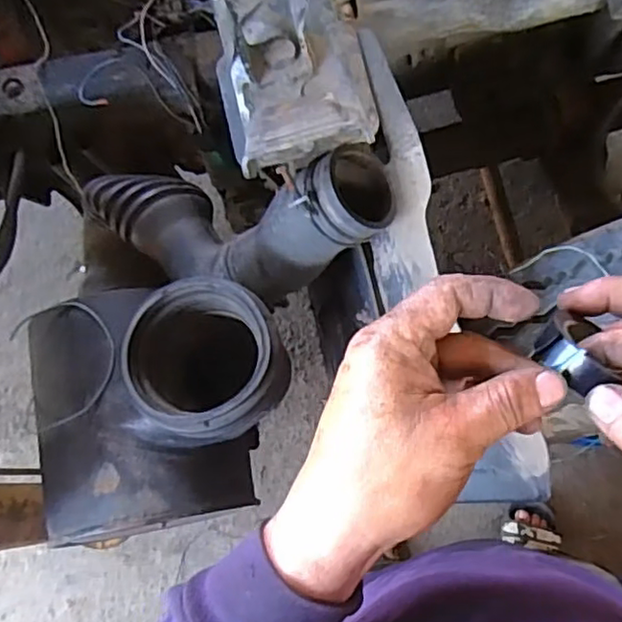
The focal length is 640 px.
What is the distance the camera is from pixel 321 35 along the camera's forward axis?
53.2 cm

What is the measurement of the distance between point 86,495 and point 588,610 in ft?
1.84

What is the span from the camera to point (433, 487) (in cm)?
25.1

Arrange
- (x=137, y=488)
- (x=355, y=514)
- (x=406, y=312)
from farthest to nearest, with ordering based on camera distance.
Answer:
1. (x=137, y=488)
2. (x=406, y=312)
3. (x=355, y=514)

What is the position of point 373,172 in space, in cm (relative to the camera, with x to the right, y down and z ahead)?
(5.7, -11.6, 56.3)

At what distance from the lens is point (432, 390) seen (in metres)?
0.27

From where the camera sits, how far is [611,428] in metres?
0.26

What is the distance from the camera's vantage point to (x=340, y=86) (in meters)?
0.52

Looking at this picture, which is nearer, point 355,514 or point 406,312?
point 355,514

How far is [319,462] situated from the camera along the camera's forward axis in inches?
10.87

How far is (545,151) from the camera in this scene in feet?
3.18

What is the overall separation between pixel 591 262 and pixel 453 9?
345mm

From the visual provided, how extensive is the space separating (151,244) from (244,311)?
242 millimetres

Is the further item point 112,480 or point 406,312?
point 112,480

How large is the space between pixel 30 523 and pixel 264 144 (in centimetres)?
63.0

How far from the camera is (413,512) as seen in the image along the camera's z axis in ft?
0.83

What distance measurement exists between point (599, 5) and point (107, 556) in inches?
50.06

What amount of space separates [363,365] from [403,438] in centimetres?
3.7

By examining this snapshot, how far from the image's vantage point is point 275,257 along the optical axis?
0.61m

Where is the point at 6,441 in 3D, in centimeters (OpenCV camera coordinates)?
(-65.4, 29.5, 147.1)

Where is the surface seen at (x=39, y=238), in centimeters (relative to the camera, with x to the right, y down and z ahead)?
(-58.2, -14.8, 152.2)

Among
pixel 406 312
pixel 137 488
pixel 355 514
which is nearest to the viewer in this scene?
pixel 355 514
